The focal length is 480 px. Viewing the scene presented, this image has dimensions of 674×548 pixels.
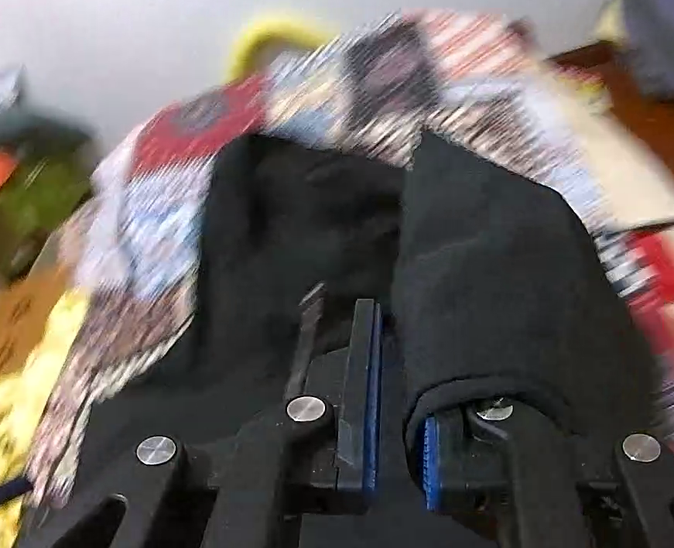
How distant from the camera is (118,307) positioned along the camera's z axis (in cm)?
72.6

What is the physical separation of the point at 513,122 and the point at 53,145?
1.761m

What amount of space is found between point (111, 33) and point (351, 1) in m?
0.876

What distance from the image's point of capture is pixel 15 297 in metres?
1.026

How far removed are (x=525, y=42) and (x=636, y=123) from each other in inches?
24.80

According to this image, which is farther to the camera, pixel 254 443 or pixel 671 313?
pixel 671 313

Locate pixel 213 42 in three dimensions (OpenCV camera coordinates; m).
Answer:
(-0.436, -0.759, 1.427)

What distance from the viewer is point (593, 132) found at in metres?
0.499

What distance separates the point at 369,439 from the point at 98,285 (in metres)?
0.783

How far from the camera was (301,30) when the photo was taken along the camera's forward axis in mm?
1361

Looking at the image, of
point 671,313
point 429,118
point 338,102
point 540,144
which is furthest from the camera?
point 338,102

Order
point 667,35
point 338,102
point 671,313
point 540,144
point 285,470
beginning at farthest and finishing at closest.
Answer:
point 667,35
point 338,102
point 540,144
point 671,313
point 285,470

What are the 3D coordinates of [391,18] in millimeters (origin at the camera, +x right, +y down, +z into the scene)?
(88, -442, 734)

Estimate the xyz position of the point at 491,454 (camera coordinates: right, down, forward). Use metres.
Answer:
(0.026, 0.032, 0.075)

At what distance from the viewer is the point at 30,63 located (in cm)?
149.4

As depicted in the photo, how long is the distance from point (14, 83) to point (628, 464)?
211.5 cm

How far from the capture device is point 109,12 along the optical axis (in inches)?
52.79

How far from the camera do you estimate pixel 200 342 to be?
0.445 metres

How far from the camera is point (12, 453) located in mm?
546

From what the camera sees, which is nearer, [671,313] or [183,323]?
[671,313]

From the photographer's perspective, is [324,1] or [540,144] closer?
[540,144]

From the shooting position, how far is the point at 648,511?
2.02 inches

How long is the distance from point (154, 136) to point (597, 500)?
0.862 metres
